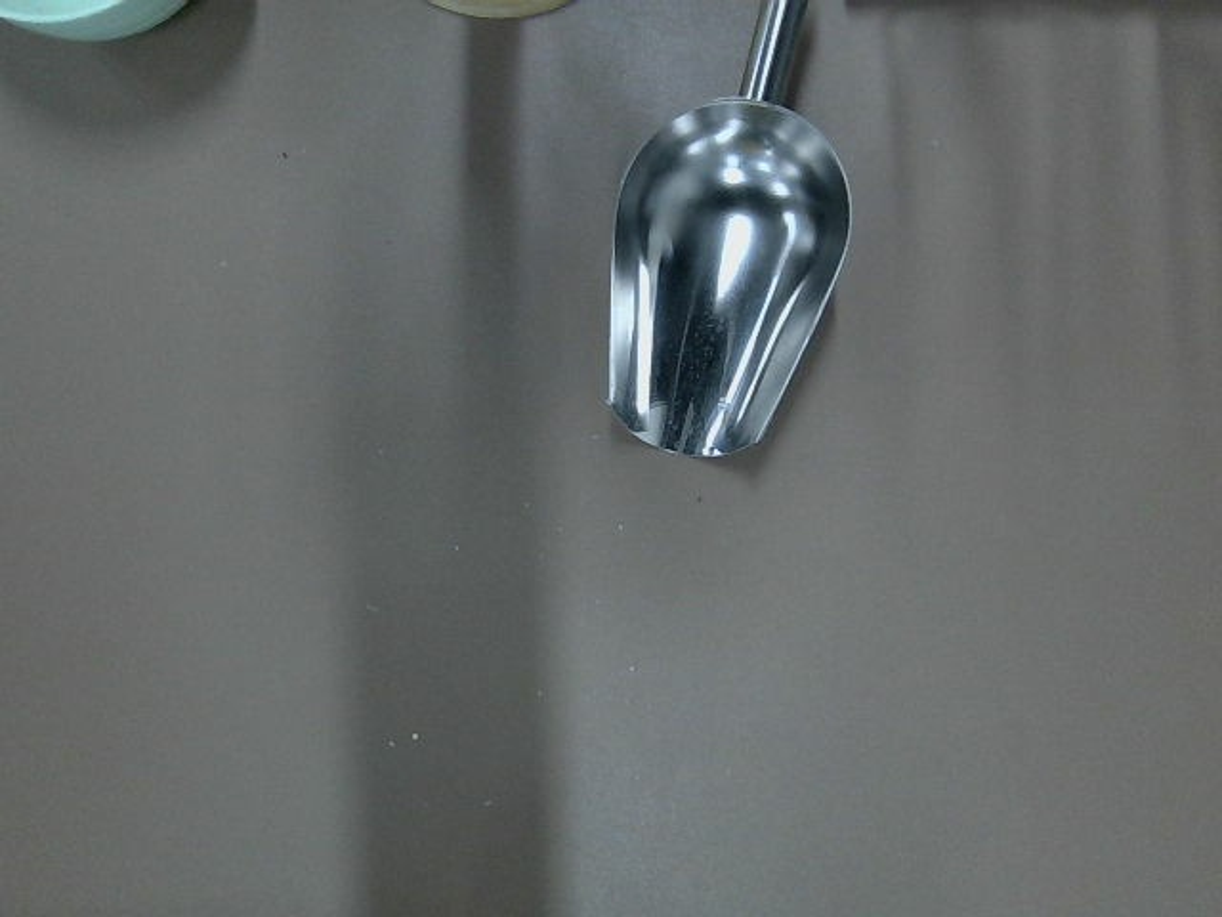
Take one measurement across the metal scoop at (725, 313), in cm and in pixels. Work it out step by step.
Actual size ≈ 15.9 cm
Edges: (716, 455), (742, 79)
Size in pixels = √((742 − 716)² + (455 − 79)²) = 377 px
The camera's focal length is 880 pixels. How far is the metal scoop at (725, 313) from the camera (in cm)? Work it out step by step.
Depth = focal length × actual size / size in pixels = 880 × 15.9 / 377 = 37.1 cm
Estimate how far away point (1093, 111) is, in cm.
40.1
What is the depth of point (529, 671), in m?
0.399
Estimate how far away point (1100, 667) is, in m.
0.389
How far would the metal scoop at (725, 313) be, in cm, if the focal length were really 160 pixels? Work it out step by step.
Depth = focal length × actual size / size in pixels = 160 × 15.9 / 377 = 6.7 cm
